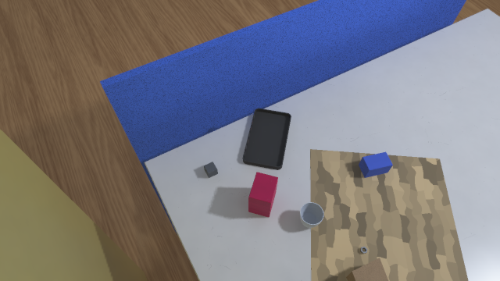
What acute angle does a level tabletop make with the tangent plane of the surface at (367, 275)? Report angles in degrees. 29
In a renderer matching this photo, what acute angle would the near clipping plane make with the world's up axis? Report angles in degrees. 57
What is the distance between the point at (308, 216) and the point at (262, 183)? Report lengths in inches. 5
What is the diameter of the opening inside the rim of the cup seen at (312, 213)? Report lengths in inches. 2
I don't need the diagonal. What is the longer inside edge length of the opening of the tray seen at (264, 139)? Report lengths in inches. 6
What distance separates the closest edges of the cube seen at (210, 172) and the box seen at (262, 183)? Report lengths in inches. 4
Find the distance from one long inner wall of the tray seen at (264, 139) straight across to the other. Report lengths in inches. 4
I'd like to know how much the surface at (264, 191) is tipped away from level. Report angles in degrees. 0
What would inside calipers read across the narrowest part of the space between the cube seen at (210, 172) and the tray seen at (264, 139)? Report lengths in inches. 3
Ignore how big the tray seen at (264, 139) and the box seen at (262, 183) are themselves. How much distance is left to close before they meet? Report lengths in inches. 2
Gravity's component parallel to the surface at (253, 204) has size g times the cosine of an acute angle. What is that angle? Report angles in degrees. 0
